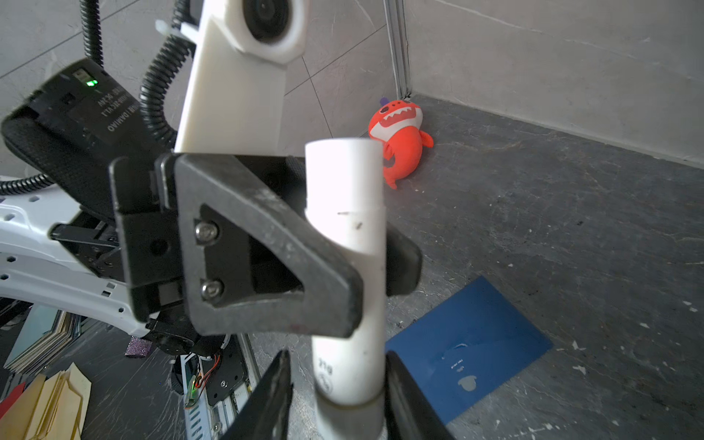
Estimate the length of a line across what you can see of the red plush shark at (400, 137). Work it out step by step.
Actual size ≈ 17.2 cm
Edges: (388, 102), (413, 171)
Apparent size = √((413 - 388)² + (171 - 102)²) = 73 px
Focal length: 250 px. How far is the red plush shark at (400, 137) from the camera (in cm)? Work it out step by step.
Distance from the camera = focal length · actual size / apparent size = 250 · 17.2 / 73 = 58.9 cm
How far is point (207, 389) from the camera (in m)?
0.412
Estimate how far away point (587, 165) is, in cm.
42.5
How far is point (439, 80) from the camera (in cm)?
68.4
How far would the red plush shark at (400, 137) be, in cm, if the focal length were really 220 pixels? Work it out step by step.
Distance from the camera = focal length · actual size / apparent size = 220 · 17.2 / 73 = 51.8 cm
